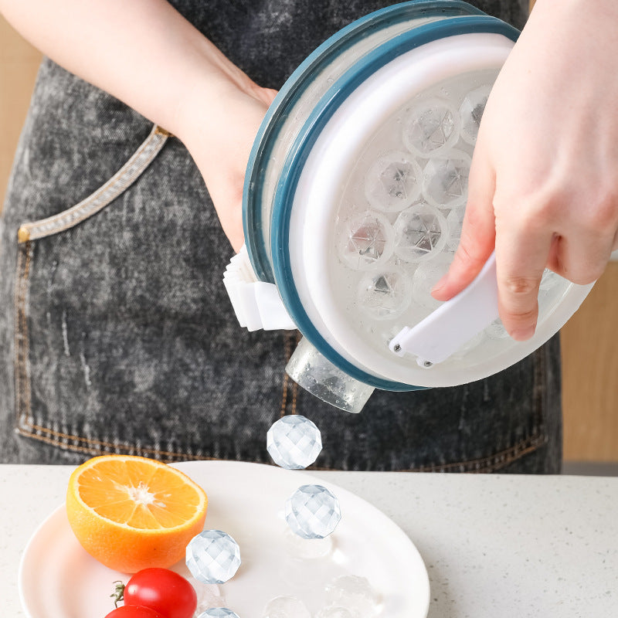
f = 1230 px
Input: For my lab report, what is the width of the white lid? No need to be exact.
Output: 157 mm.
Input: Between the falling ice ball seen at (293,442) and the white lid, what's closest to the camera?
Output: The white lid.
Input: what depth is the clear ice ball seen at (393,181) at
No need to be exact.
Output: 584 mm.
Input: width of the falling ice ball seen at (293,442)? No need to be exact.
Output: 33 mm.
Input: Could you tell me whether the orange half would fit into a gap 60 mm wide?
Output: Nope.
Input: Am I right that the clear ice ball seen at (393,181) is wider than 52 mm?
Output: Nope.
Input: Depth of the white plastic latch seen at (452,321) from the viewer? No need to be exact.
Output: 596 mm.
